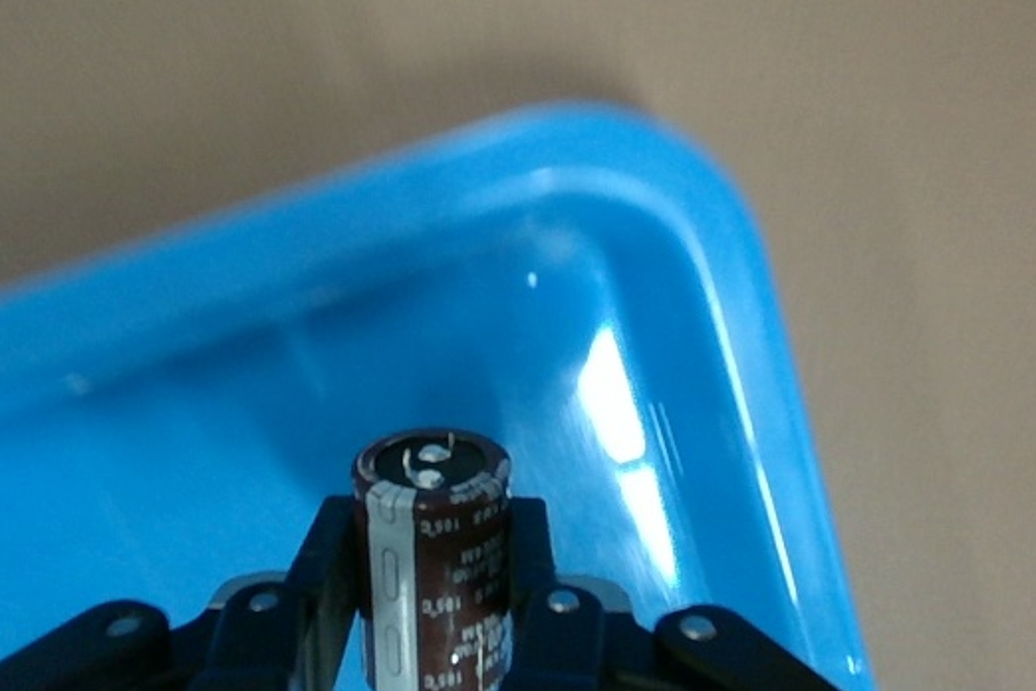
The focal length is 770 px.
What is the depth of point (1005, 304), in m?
0.177
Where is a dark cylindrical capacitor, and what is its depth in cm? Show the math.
Position in the image: (431, 487)
Edges: (362, 571), (507, 571)
Span in the image = 507 − 362 = 145 px
Real span ≈ 2.5 cm
Depth = focal length × real span / span in the image = 770 × 2.5 / 145 = 13.3 cm
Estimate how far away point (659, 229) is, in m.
0.138
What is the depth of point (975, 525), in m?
0.190
